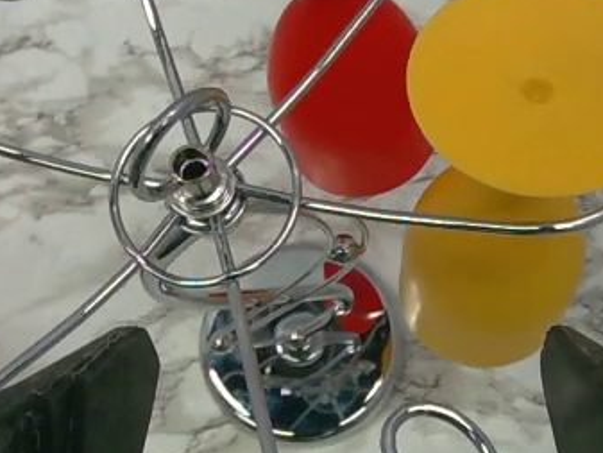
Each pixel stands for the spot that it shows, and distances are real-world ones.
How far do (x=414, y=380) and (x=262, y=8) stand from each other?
1.105 feet

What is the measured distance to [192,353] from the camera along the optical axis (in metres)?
0.523

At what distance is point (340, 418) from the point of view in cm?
48.4

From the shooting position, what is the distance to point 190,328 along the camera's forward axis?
52.9 centimetres

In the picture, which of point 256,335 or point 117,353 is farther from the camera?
point 256,335

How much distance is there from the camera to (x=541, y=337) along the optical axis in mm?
302

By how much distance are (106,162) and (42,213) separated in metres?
0.063

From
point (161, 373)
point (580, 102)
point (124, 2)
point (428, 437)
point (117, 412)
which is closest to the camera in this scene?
point (117, 412)

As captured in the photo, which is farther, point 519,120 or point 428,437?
point 428,437

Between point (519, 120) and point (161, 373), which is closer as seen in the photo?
point (519, 120)

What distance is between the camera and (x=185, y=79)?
59.5 centimetres

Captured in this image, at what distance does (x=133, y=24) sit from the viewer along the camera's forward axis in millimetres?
616

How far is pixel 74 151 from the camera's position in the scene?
584 mm

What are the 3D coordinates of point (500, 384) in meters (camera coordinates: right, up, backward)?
(0.144, -0.114, -0.494)

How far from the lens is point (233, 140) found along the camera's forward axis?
572 millimetres

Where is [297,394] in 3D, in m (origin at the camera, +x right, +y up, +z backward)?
(-0.002, -0.117, -0.488)

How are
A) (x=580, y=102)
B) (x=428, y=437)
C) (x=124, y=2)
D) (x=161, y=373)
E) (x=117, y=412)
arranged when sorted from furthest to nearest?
(x=124, y=2) > (x=161, y=373) > (x=428, y=437) > (x=580, y=102) > (x=117, y=412)

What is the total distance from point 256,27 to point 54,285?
26.5 cm

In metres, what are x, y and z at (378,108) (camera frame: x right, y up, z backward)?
(0.033, 0.050, -0.299)

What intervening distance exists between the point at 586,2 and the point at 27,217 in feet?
1.563

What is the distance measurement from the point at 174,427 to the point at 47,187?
216 millimetres

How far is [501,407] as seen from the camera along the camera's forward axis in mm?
489

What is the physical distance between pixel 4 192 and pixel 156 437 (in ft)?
0.758
